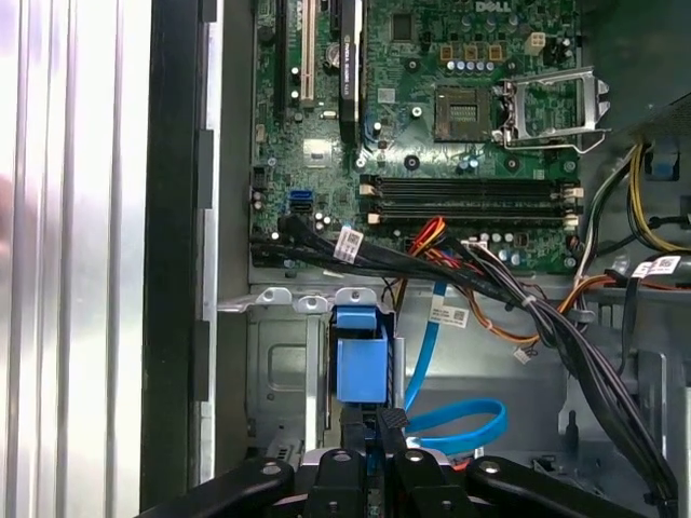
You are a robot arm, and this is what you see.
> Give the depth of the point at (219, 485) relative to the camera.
0.099 m.
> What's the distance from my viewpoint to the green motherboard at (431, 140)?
0.323 m.
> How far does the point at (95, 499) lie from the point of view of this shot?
0.339 m.
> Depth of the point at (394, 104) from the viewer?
0.325 m.
